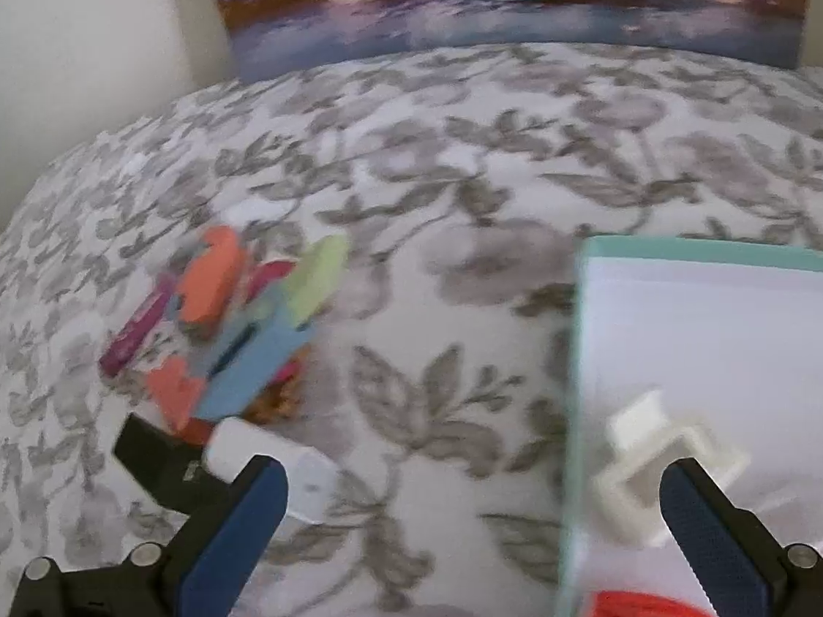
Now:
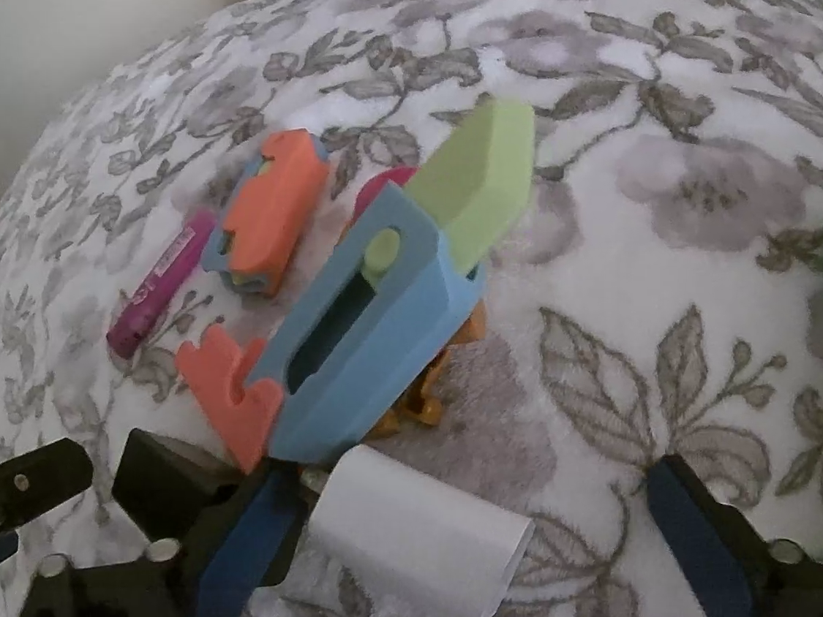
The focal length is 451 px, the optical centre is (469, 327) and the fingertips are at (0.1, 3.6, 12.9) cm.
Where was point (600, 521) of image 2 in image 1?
[377, 477]
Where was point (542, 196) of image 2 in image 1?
[372, 272]
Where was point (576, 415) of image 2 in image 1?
[370, 411]
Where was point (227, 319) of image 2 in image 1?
[180, 352]
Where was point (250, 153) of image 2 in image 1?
[198, 238]
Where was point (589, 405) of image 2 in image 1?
[378, 405]
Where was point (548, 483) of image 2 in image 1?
[349, 452]
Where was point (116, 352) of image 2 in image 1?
[105, 373]
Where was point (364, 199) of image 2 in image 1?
[260, 281]
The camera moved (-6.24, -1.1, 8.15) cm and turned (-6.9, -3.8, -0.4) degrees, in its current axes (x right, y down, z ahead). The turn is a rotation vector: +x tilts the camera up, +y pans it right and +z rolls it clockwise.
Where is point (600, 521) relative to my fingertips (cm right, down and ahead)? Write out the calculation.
Match in image 1: (377, 477)
Lens distortion: too large to triangulate
Depth by eye ≈ 11.1 cm
Right of the camera ≈ 3.6 cm
Down from the camera ≈ 5.3 cm
Offset = (right, down, depth) − fingertips = (3.6, 5.3, 11.1) − (0.1, 3.6, 12.9) = (3.5, 1.7, -1.8) cm
Would the fingertips close on that exact spot? maybe
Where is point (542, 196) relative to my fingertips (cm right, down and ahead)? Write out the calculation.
Match in image 1: (372, 272)
Lens distortion: small
Corrected for the turn = (372, 272) rotated by (6.9, 3.8, 0.4) degrees = (402, 216)
Parallax in x = 402 − 542 = -140 px
Pixels from centre = 402 − 469 = -67 px
Depth = (focal length × move right − pixels from centre × move ahead) ÷ parallax = (451 × (-6.24) − (-67) × 8.15) ÷ (-140) = (-2814.24 − (-546.05)) ÷ (-140) = -2268.19 ÷ (-140) = 16.2 cm
Right of the camera ≈ 2.7 cm
Down from the camera ≈ -4.9 cm
Offset = (right, down, depth) − fingertips = (2.7, -4.9, 16.2) − (0.1, 3.6, 12.9) = (2.6, -8.5, 3.3) cm
Would the fingertips close on that exact spot? no
